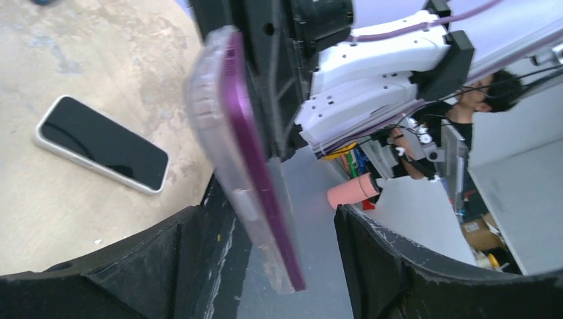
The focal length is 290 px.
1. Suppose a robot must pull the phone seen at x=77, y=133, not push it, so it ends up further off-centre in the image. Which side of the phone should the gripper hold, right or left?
Left
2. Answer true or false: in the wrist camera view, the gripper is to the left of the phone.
False
